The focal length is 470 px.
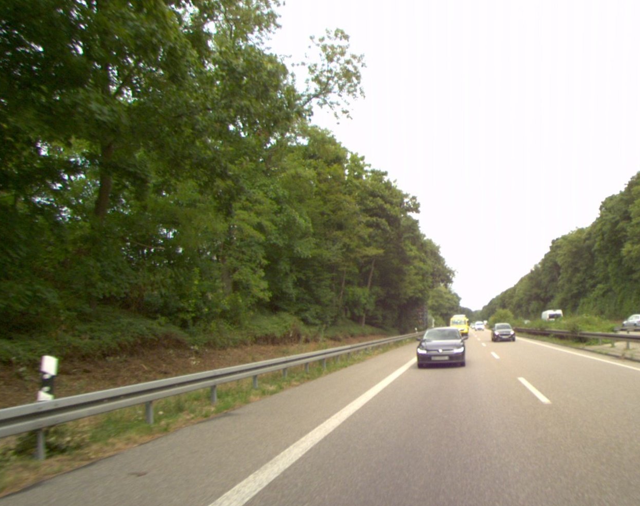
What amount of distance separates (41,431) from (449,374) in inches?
425

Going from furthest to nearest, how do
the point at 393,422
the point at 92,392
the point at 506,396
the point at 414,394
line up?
the point at 92,392, the point at 414,394, the point at 506,396, the point at 393,422

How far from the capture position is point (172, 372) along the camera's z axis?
49.4ft

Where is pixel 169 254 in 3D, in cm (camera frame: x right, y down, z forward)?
(-483, 18, 1862)

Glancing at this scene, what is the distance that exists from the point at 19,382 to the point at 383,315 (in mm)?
40815

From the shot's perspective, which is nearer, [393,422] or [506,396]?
[393,422]

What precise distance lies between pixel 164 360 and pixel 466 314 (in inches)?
1972

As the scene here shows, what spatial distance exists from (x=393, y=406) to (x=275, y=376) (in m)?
6.59

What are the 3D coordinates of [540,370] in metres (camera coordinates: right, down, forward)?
(6.95, 3.64, 13.48)

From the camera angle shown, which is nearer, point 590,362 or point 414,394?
point 414,394

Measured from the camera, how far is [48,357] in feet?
40.3

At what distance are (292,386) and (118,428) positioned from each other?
5.61m

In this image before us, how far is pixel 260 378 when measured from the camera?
1212cm

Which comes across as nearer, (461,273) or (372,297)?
(372,297)

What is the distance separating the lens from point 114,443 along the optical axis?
7523 millimetres

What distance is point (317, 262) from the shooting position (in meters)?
30.5

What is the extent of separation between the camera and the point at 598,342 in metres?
21.7

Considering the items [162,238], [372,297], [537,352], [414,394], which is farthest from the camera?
[372,297]

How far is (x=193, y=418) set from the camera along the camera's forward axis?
366 inches

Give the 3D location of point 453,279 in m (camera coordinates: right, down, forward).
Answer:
(21.15, 3.83, 72.58)

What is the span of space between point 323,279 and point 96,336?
18883 mm

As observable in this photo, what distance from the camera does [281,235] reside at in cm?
2676

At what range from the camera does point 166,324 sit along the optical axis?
56.5 feet
